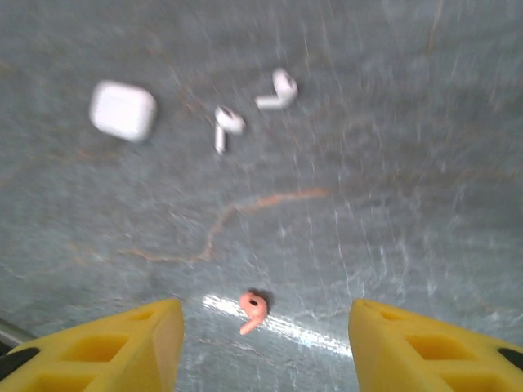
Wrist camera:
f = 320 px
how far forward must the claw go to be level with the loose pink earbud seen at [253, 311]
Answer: 9.6 centimeters
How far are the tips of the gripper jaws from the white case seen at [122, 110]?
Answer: 23.4 centimeters
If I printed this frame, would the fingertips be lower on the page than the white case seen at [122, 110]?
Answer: yes
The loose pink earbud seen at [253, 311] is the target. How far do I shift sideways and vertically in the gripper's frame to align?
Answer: left: 0.8 centimeters, then down: 10.0 centimeters
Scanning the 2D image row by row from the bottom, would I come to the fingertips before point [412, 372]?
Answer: no
